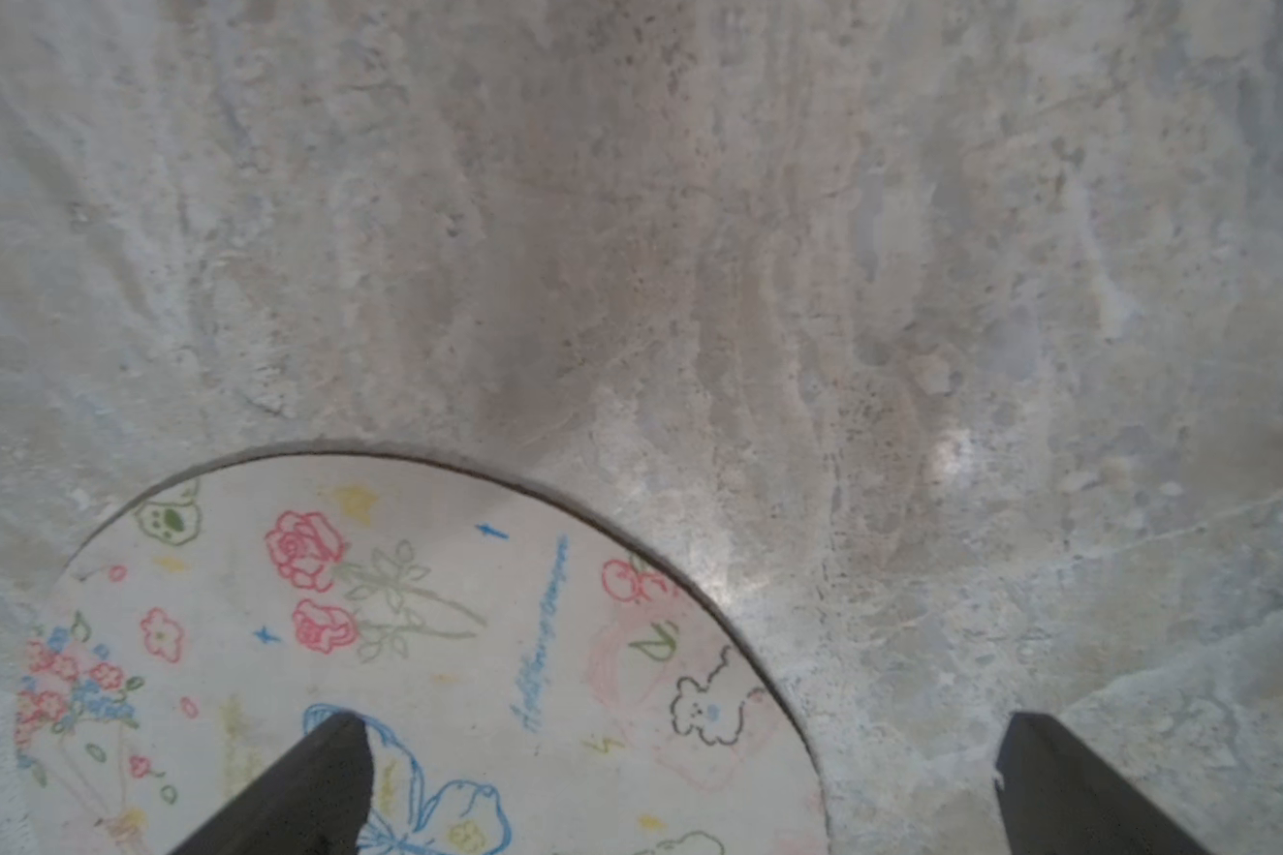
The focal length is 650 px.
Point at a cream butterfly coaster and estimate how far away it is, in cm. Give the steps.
Location: (437, 661)
Edges: (21, 683), (766, 683)
Size in the image = 766 - 21 = 745 px
Actual size ≈ 16.3 cm
Depth = focal length × actual size / size in the image = 650 × 16.3 / 745 = 14.2 cm
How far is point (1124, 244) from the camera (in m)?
0.11
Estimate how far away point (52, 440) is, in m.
0.13
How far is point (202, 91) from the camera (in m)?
0.11
